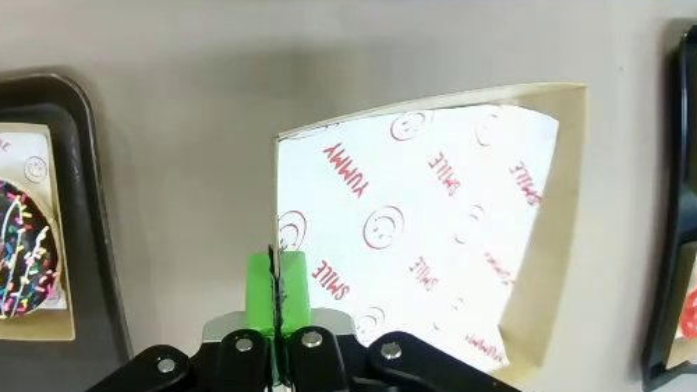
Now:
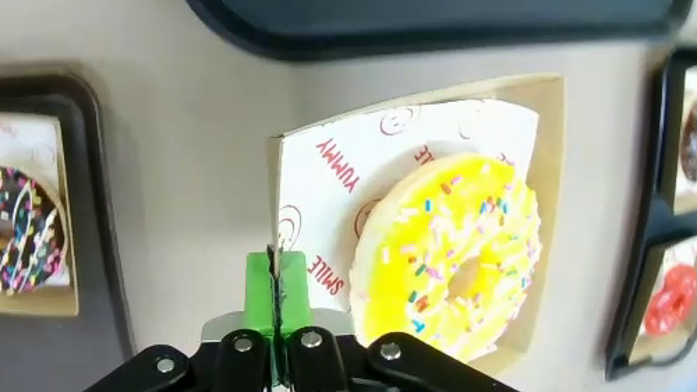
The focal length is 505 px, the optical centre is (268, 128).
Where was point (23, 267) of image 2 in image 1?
[14, 288]
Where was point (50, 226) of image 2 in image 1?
[42, 243]
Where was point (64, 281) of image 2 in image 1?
[60, 305]
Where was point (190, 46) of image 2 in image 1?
[186, 48]
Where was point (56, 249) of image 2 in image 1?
[49, 269]
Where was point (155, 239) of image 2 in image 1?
[155, 257]
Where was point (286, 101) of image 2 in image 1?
[291, 103]
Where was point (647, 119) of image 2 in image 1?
[669, 109]
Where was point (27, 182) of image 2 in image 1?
[17, 196]
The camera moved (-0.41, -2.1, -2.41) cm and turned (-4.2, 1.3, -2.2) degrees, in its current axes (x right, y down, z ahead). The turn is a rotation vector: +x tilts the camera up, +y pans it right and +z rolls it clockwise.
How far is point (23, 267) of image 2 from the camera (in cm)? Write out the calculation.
In image 1: (14, 288)
Lens distortion: too large to triangulate
Estimated depth ≈ 30.6 cm
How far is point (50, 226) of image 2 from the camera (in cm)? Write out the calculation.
In image 1: (42, 243)
Lens distortion: too large to triangulate
Estimated depth ≈ 30.8 cm
